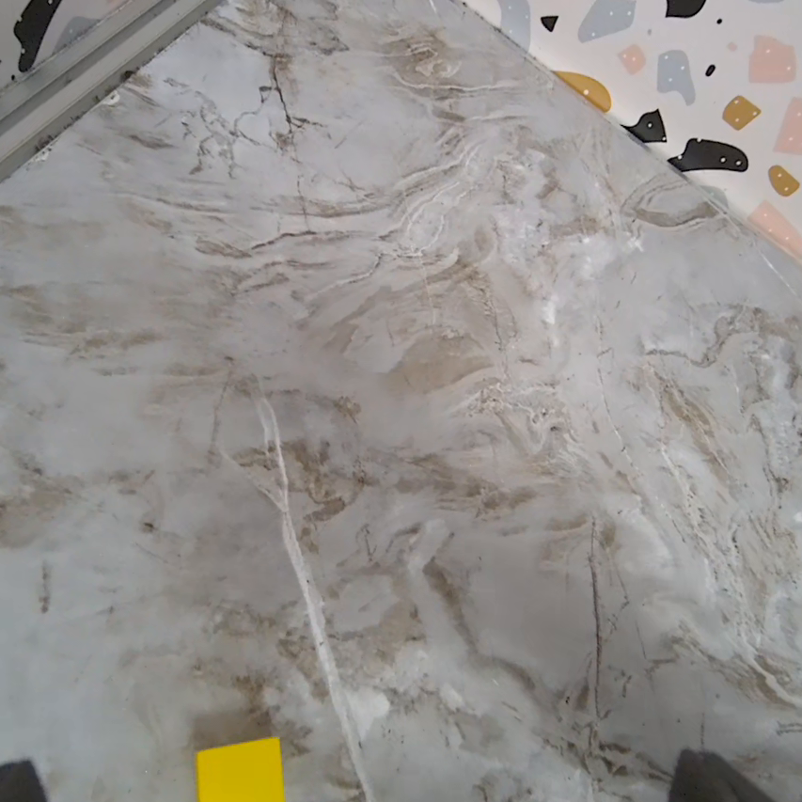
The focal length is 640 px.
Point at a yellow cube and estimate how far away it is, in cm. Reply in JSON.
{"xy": [239, 772], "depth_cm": 22.5}
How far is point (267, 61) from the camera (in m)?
0.38
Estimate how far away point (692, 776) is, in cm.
8.8
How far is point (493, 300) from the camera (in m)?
0.37
